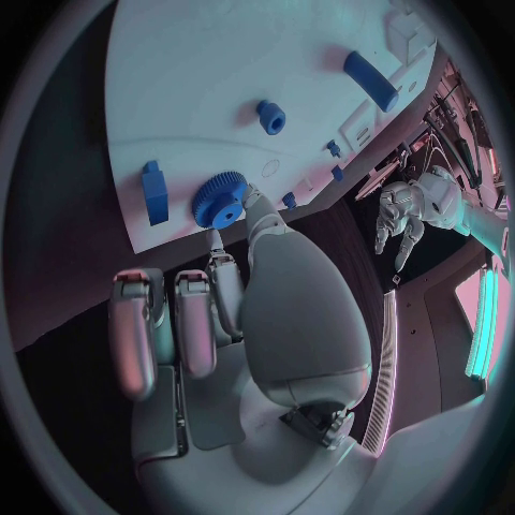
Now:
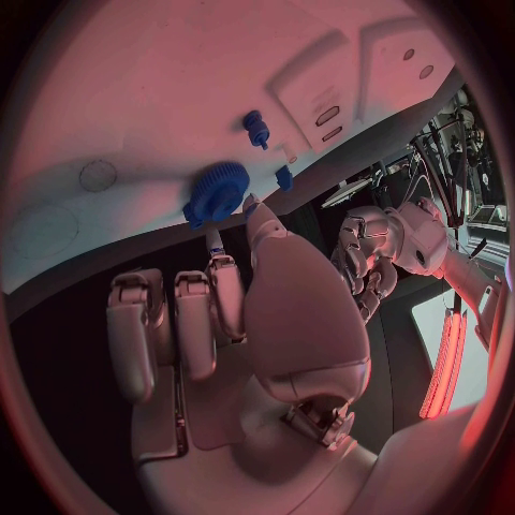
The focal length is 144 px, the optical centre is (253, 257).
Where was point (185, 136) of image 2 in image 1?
[306, 152]
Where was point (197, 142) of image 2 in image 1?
[308, 155]
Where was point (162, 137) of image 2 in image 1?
[299, 152]
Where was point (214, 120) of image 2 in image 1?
[318, 145]
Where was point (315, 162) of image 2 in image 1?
[353, 159]
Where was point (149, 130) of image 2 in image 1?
[298, 148]
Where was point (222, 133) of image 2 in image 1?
[318, 151]
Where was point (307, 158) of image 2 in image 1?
[349, 157]
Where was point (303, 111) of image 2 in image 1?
[352, 135]
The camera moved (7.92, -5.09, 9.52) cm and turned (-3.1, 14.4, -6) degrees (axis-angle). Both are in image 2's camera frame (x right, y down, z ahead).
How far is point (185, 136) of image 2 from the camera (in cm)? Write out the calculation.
Match in image 1: (306, 152)
Lens distortion: too large to triangulate
Depth by eye: about 7.1 cm
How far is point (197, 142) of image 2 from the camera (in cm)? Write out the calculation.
Match in image 1: (308, 155)
Lens distortion: too large to triangulate
Depth by eye: about 8.1 cm
